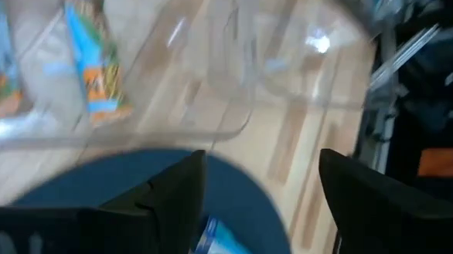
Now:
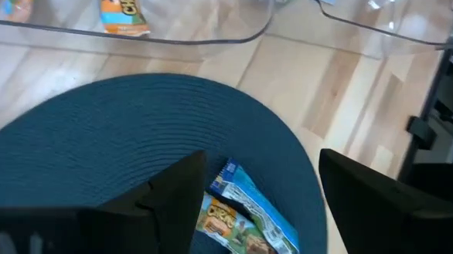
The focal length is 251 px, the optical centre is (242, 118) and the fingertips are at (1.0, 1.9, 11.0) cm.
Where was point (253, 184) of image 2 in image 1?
[232, 235]
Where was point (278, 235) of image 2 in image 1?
out of view
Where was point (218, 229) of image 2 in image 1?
out of view
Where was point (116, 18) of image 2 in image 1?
[101, 106]
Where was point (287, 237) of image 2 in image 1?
out of view
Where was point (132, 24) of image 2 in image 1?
[116, 108]
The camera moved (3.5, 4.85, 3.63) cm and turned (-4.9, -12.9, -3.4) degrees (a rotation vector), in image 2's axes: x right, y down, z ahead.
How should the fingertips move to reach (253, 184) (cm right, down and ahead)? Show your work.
Same point in image 1: (232, 235)
Lens distortion: small
With the camera's turn undone = (232, 235) rotated by (4.9, 12.9, 3.4) degrees = (282, 212)
Shift in x = 282 - 253 = 29 px
Pixels from centre = 282 - 242 = 40 px
Depth = (focal length * move right - pixels from centre * move ahead) / shift = (251 * 3.5 - 40 * 3.63) / 29 = (878.5 - 145.2) / 29 = 733.3 / 29 = 25.3 cm
Right of the camera = (x - centre x) * depth / focal length = (253 - 242) * 25.3 / 251 = 1.1 cm
Down from the camera = (y - centre y) * depth / focal length = (184 - 118) * 25.3 / 251 = 6.7 cm
From the fingertips = (right, down, depth) - fingertips = (1.1, 6.7, 25.3) - (1.0, 1.9, 11.0) = (0.1, 4.8, 14.3) cm
Between the fingers? no
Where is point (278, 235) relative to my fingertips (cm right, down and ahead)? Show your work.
Same point in image 1: out of view, so can't triangulate
Estimated depth ≈ 26.5 cm
Right of the camera = (x - centre x) * depth / focal length = (278 - 242) * 26.5 / 251 = 3.8 cm
Down from the camera = (y - centre y) * depth / focal length = (235 - 118) * 26.5 / 251 = 12.4 cm
From the fingertips = (right, down, depth) - fingertips = (3.8, 12.4, 26.5) - (1.0, 1.9, 11.0) = (2.8, 10.5, 15.5) cm
Between the fingers? no
